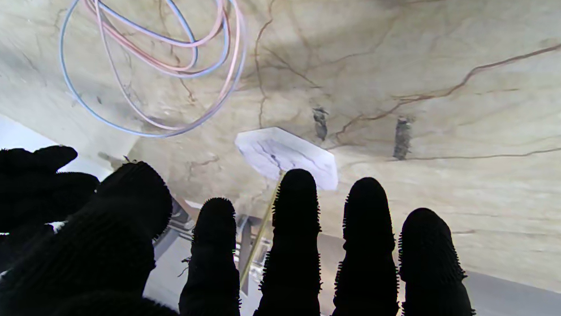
<question>Give the depth of the spot at pixel (23,78) relative to the camera. Tell me briefly.</question>
<answer>About 376 millimeters from the camera.</answer>
<question>Tell me the depth offset from the spot at pixel (169,17) to the spot at pixel (203,188). Answer in a sentence.</question>
<answer>I'd say 400 millimeters.</answer>
<question>Is it the spot at pixel (219,38) or the spot at pixel (534,79) that's farther from the camera? Answer in a sentence.</question>
<answer>The spot at pixel (219,38) lies farther out.</answer>
<question>How far does the spot at pixel (375,30) lie from the point of view of this shot? Answer in a sentence.</question>
<answer>The camera is 131 millimeters from the spot at pixel (375,30).</answer>
